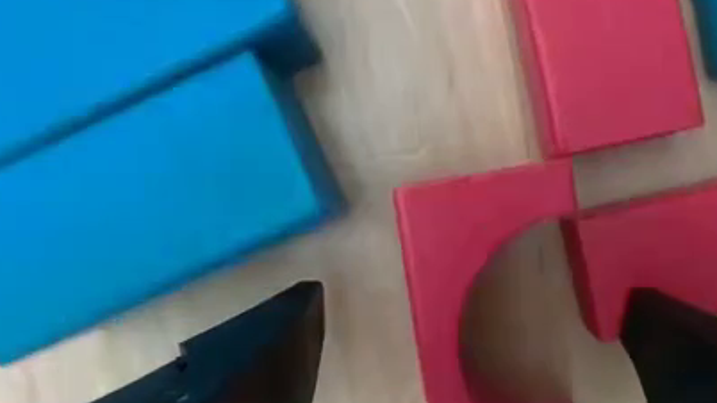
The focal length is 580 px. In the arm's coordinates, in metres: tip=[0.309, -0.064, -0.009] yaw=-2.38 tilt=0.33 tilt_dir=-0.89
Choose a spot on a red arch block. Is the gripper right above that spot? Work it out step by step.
Red arch block: at (437, 316)
Going straight down, the gripper lands at: (485, 311)
Offset right in the image ≈ -0.010 m
Offset up in the image ≈ 0.004 m
Image right, in the arm's axes = (cos(yaw), sin(yaw)) = (cos(-2.38), sin(-2.38)) = (-0.724, -0.690)
Image up, in the arm's axes = (-sin(yaw), cos(yaw)) = (0.690, -0.724)
Move = offset right * image right + offset up * image up = -0.010 * (-0.724, -0.690) + 0.004 * (0.690, -0.724) = (0.010, 0.004) m
New position = tip + move = (0.309, -0.064) + (0.010, 0.004) = (0.319, -0.060) m
Length of the move = sqrt(0.010^2 + 0.004^2) = 0.011 m
Lined up (within 0.02 m)? 0.011 < 0.02, so yes
